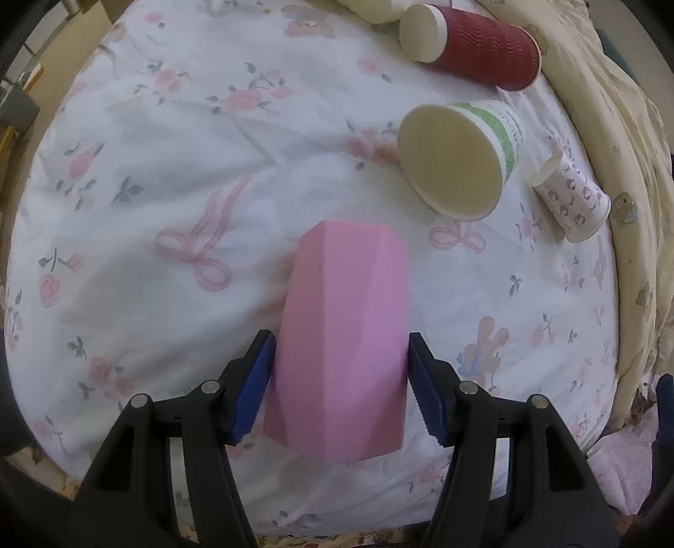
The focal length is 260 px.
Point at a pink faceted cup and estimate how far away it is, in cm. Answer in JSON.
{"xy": [341, 337], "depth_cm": 9.3}
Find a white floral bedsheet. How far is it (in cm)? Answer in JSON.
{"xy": [169, 190], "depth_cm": 11.8}
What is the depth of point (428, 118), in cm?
11.5
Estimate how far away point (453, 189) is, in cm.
13.6
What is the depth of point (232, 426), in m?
0.060
